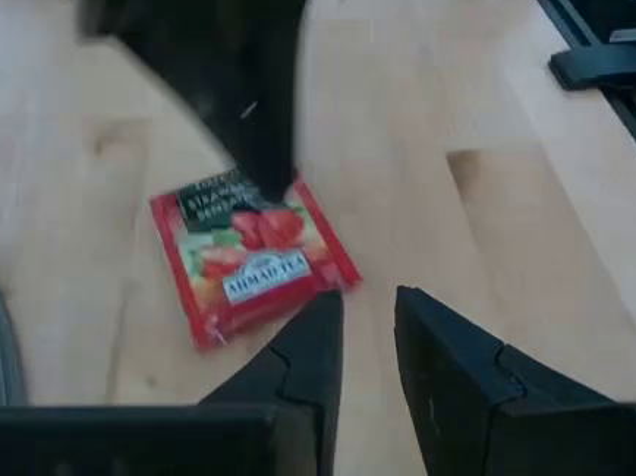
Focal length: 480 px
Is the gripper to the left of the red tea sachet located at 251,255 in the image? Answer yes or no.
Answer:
No.
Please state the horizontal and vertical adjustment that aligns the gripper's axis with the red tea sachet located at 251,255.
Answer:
Left: 3.9 cm, down: 2.5 cm.
